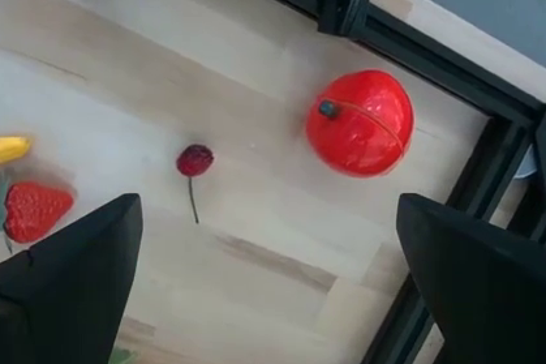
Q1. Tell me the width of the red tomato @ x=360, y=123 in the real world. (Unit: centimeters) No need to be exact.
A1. 6 cm

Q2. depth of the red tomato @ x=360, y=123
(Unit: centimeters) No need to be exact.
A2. Depth: 22 cm.

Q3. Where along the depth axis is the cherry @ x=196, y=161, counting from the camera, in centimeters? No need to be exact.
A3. Its depth is about 24 cm.

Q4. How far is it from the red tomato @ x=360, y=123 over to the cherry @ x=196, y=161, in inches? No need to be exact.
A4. My estimate is 4 in.

